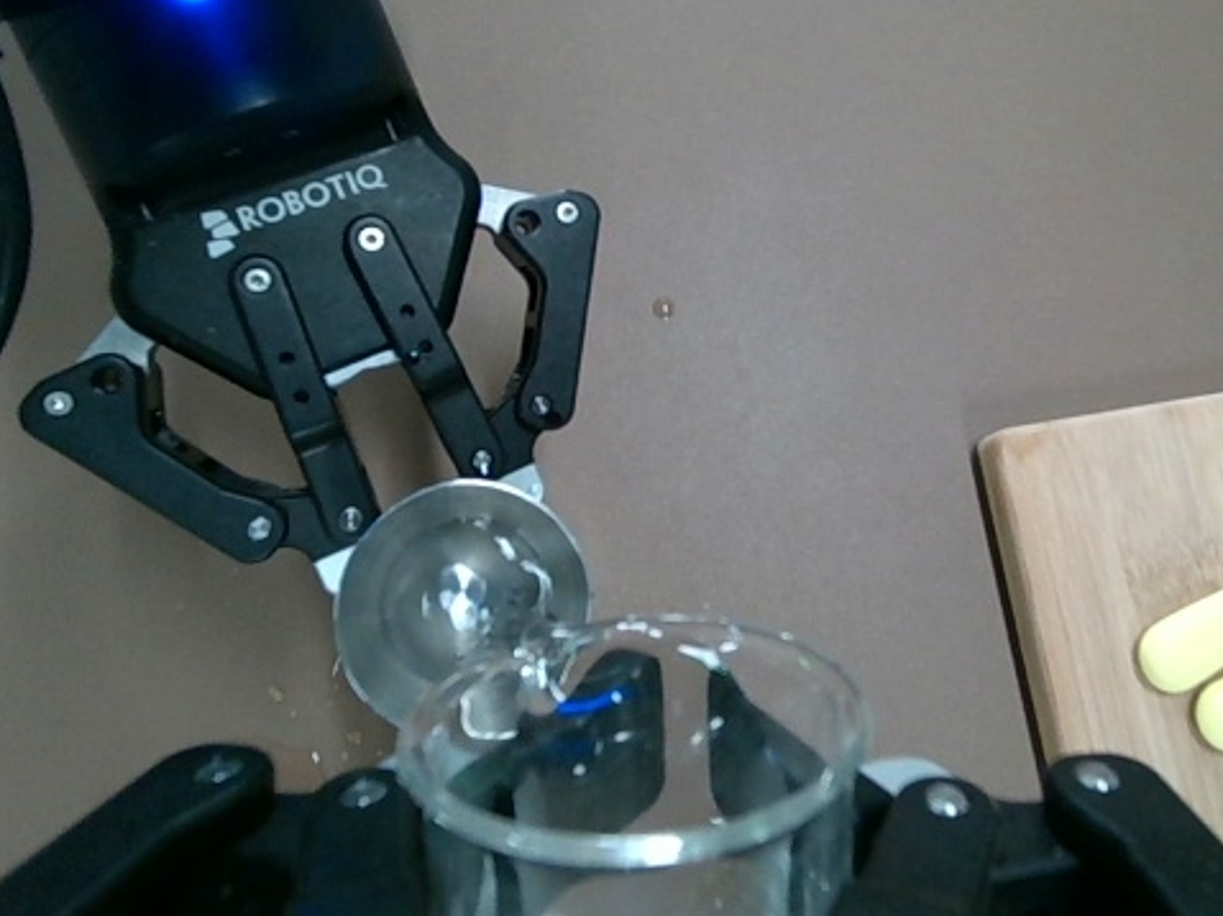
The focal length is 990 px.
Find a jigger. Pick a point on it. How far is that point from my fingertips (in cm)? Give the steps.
Where the fingertips would meet: pixel (680, 708), depth ≈ 16.4 cm
Jigger: pixel (456, 597), depth ≈ 19.4 cm
Ahead = object depth - fingertip depth = 19.4 - 16.4 = 3.0 cm
Right of the fingertips ≈ -4.6 cm
Down from the fingertips ≈ -1.1 cm
Total distance = √(ahead² + right² + down²) = √(3.0² + (-4.6)² + (-1.1)²) = 5.6 cm
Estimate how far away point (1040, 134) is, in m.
0.383
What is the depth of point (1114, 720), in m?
0.313
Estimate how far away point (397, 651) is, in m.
0.191
